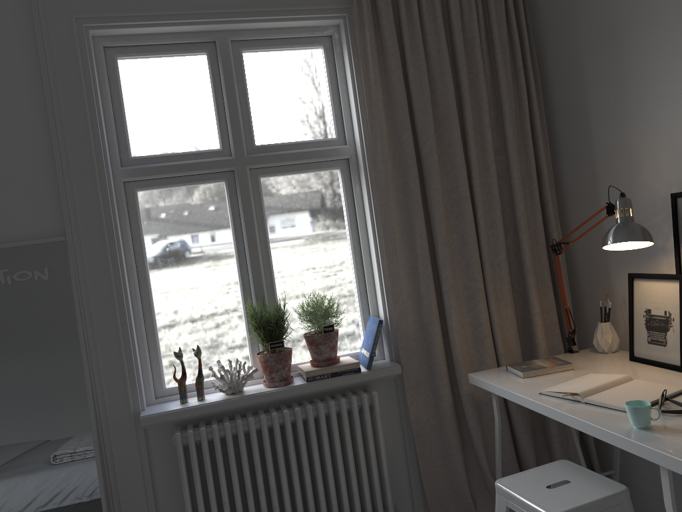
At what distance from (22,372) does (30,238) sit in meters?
0.51

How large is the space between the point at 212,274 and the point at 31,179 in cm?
79

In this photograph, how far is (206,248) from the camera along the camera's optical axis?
8.37 ft

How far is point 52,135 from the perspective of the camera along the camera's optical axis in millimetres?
2266

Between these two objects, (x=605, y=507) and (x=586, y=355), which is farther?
(x=586, y=355)

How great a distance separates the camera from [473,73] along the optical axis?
2.64m

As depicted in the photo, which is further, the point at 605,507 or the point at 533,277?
the point at 533,277

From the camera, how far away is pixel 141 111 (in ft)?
8.17

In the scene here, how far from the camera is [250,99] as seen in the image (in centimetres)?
261

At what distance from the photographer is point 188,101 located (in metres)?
2.54

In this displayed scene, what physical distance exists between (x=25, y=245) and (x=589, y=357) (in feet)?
7.42

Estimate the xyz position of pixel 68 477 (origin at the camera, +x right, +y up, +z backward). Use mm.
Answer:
(-1023, -838, -2215)

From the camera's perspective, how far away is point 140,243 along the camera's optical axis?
246 centimetres

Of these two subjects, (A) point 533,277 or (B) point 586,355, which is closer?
(B) point 586,355

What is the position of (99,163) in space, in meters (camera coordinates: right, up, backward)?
(-0.95, 0.36, -2.32)

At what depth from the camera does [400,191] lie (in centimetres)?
255

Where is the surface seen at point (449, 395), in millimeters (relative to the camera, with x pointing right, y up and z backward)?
(465, -605, -2536)

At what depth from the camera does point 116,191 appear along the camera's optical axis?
2.41 meters

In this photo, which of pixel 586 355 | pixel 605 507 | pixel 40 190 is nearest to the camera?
pixel 605 507

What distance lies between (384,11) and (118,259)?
1.51m

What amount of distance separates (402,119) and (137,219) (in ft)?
3.90

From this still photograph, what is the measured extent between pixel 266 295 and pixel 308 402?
49cm

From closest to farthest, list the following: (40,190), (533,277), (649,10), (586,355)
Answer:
1. (649,10)
2. (40,190)
3. (586,355)
4. (533,277)
